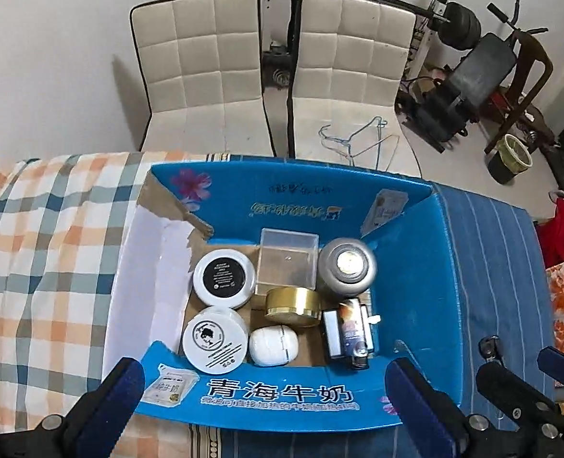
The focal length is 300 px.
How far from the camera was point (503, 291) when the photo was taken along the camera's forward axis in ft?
1.289

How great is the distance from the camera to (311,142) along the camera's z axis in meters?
0.891

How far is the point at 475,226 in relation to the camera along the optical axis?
443 mm

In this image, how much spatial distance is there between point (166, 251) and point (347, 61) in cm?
91.2

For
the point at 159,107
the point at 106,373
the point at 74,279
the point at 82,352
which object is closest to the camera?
the point at 106,373

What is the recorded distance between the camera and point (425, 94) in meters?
1.558

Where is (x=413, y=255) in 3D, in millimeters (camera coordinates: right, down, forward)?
(157, 28, 326)

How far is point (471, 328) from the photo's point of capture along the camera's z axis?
361mm

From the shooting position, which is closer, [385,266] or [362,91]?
[385,266]

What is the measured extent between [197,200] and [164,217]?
45mm

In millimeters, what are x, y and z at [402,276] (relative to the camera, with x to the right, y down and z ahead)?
(147, 54, 334)

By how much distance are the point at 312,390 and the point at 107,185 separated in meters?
0.424

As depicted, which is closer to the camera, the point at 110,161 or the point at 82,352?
the point at 82,352

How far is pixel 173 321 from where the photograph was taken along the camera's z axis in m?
0.321

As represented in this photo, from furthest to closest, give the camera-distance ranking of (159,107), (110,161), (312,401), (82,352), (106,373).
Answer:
(159,107)
(110,161)
(82,352)
(312,401)
(106,373)

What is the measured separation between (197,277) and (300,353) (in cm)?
15.3

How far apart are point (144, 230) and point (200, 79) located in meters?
0.801

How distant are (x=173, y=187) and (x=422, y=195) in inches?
11.48

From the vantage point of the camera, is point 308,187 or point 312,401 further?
point 308,187

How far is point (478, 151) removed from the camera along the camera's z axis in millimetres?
1667

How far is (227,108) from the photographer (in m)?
0.964

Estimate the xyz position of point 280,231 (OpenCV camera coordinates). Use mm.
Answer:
(-2, 3, 332)

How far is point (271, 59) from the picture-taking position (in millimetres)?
1591
